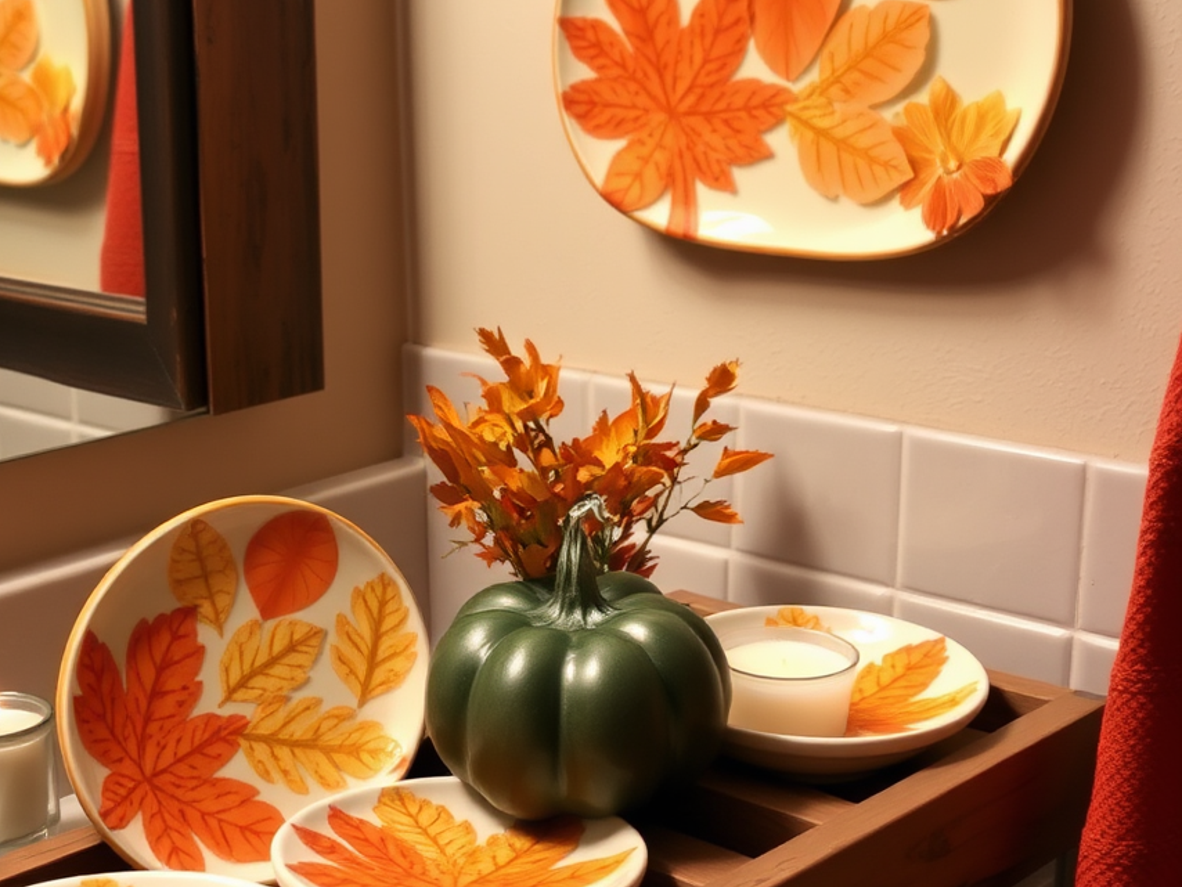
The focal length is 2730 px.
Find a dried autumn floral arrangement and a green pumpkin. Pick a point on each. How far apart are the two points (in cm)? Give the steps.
Dried autumn floral arrangement: at (555, 473), depth ≈ 125.5 cm
Green pumpkin: at (577, 689), depth ≈ 113.8 cm
Gap in the image plane ≈ 9.4 cm
Depth gap = 125.5 - 113.8 = 11.7 cm
Straight-line distance = sqrt(gap in the image plane^2 + depth gap^2) = sqrt(9.4^2 + 11.7^2) = 15.0 cm
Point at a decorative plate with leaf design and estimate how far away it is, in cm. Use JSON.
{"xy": [814, 10], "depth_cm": 127.4}
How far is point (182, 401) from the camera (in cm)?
138.1
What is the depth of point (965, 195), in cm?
123.6
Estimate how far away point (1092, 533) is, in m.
1.25
